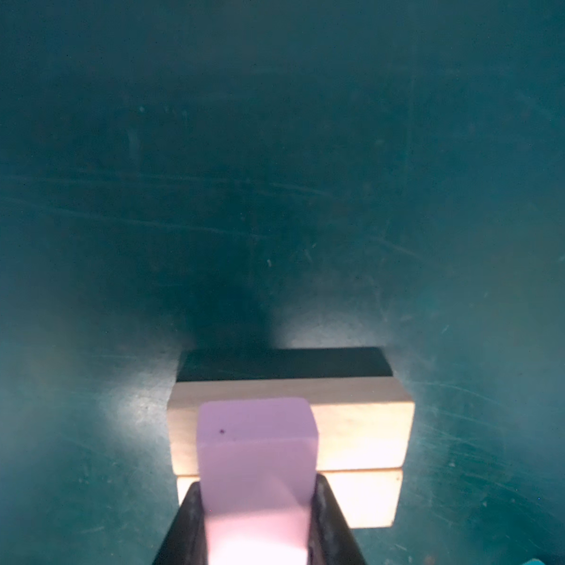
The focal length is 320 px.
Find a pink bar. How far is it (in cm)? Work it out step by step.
Position in the image: (255, 436)
Endpoints: (200, 481), (315, 481)
Apparent size = 315 - 200 = 115 px
True size: about 2.9 cm
Distance = focal length * true size / apparent size = 320 * 2.9 / 115 = 8.1 cm
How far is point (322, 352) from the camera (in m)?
0.107
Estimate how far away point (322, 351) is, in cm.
10.6
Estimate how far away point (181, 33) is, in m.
0.076
